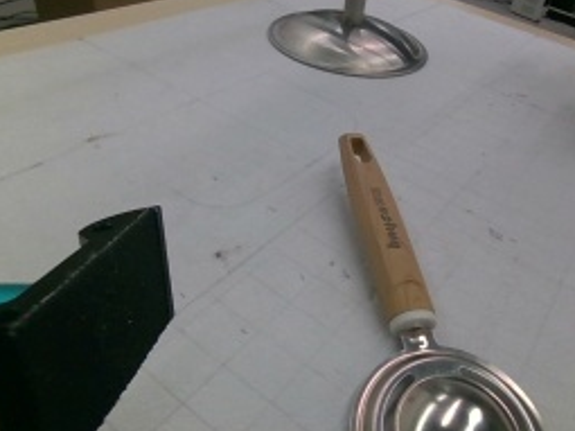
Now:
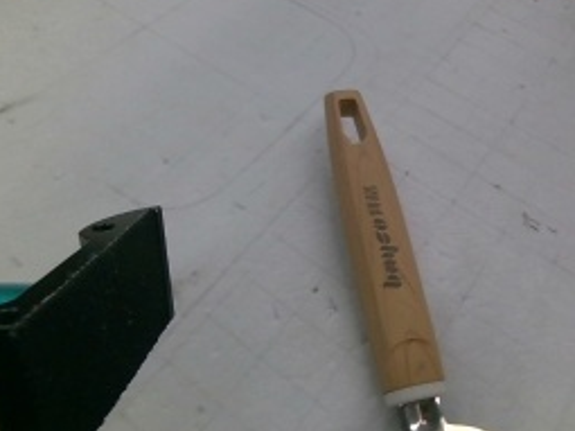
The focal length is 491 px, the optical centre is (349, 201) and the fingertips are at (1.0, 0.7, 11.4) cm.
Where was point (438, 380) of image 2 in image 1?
[431, 308]
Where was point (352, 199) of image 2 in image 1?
[362, 195]
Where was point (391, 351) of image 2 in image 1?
[394, 289]
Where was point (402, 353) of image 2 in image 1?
[402, 290]
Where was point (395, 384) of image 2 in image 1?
[398, 310]
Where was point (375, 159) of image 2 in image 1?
[378, 173]
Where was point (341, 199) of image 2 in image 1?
[353, 198]
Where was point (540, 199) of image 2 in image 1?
[501, 221]
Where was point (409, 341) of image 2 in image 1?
[407, 282]
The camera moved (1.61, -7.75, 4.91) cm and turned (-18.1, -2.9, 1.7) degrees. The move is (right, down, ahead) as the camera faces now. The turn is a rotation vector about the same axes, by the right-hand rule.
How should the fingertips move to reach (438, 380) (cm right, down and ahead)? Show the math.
Same point in image 1: (431, 308)
Lens distortion: small
Corrected for the turn = (431, 308) rotated by (18.1, 2.9, -1.7) degrees = (456, 149)
Shift in y = 149 - 380 = -231 px
Pixels from centre = 149 - 201 = -52 px
Depth = (focal length * move down - pixels from centre * move ahead) / shift = (491 * (-7.75) - (-52) * 4.91) / (-231) = (-3805.25 - (-255.32)) / (-231) = -3549.93 / (-231) = 15.4 cm
Right of the camera = (x - centre x) * depth / focal length = (438 - 349) * 15.4 / 491 = 2.8 cm
Down from the camera = (y - centre y) * depth / focal length = (380 - 201) * 15.4 / 491 = 5.6 cm
From the fingertips = (right, down, depth) - fingertips = (2.8, 5.6, 15.4) - (1.0, 0.7, 11.4) = (1.8, 4.9, 4.0) cm
Would the fingertips close on that exact spot? no
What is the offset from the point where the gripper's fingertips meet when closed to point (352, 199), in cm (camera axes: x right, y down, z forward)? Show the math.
Same point in image 1: (362, 195)
Lens distortion: small
Corrected for the turn = (362, 195) rotated by (18.1, 2.9, -1.7) degrees = (386, 33)
Shift in y = 33 - 199 = -166 px
Pixels from centre = 33 - 201 = -168 px
Depth = (focal length * move down - pixels from centre * move ahead) / shift = (491 * (-7.75) - (-168) * 4.91) / (-166) = (-3805.25 - (-824.88)) / (-166) = -2980.37 / (-166) = 18.0 cm
Right of the camera = (x - centre x) * depth / focal length = (352 - 349) * 18.0 / 491 = 0.1 cm
Down from the camera = (y - centre y) * depth / focal length = (199 - 201) * 18.0 / 491 = -0.1 cm
From the fingertips = (right, down, depth) - fingertips = (0.1, -0.1, 18.0) - (1.0, 0.7, 11.4) = (-0.9, -0.8, 6.6) cm
Would the fingertips close on that exact spot? no
